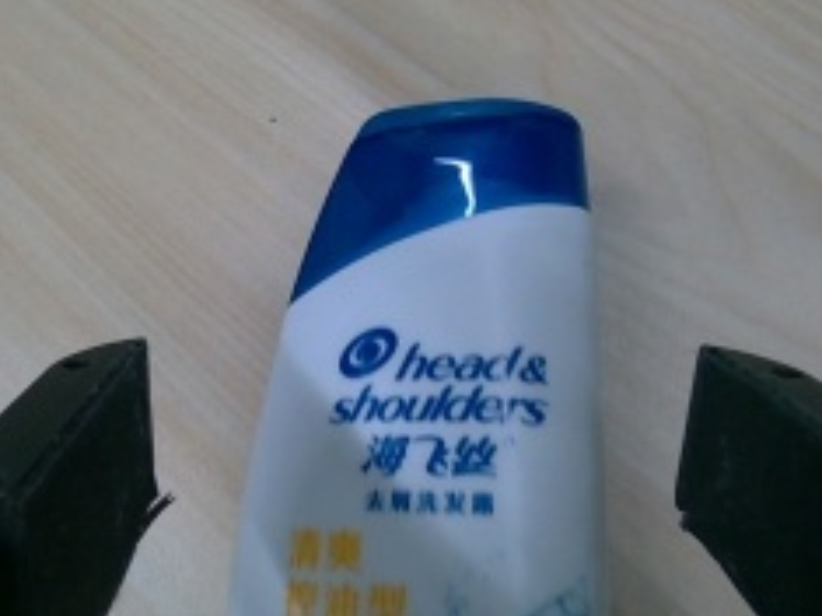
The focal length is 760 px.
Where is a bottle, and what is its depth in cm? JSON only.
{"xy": [417, 596], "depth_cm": 10.7}
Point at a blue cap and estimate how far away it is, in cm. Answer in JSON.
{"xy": [449, 162], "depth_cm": 12.9}
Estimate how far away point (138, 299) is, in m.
0.167
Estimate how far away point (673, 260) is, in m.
0.152
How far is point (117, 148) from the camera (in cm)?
18.0
